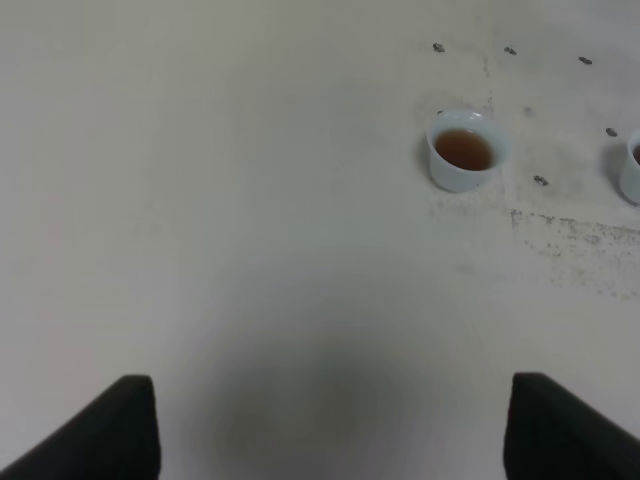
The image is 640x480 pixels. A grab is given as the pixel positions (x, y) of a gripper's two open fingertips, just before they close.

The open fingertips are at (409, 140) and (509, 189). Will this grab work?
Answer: Yes

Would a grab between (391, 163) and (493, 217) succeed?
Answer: No

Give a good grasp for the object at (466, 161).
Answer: [[407, 145], [511, 185]]

